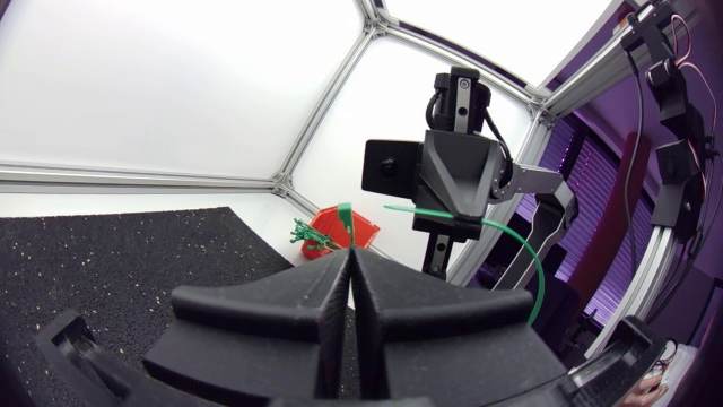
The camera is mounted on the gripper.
Any idea how far the spot at pixel (x=395, y=252) is from the spot at pixel (x=410, y=218), in centimetres?
Roughly 13.0 centimetres.
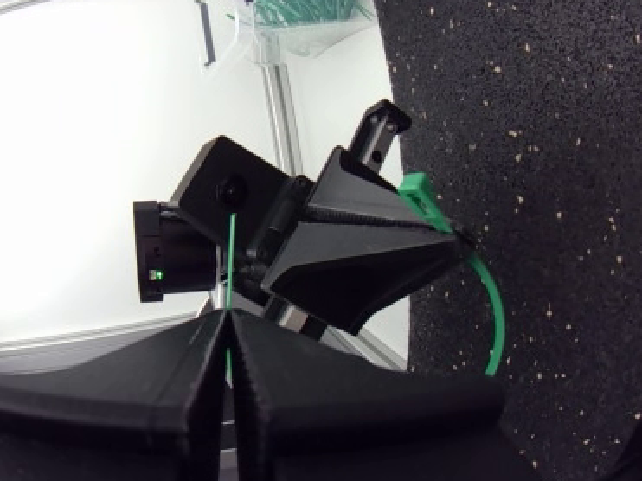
Any idea how far the spot at pixel (x=87, y=153) is from the spot at pixel (x=442, y=281), in centimetres?
Roughly 62.9 centimetres.
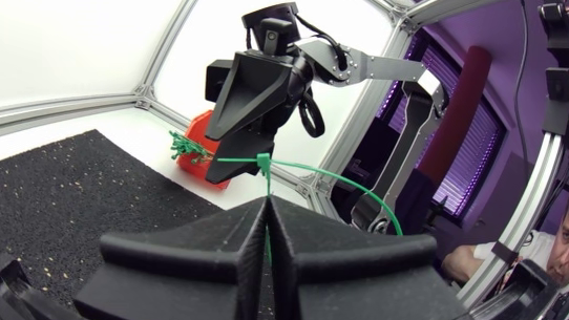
Any idea how far the spot at pixel (x=461, y=56) is from the spot at pixel (x=63, y=127), in centimetres?
Roughly 339.1 centimetres.
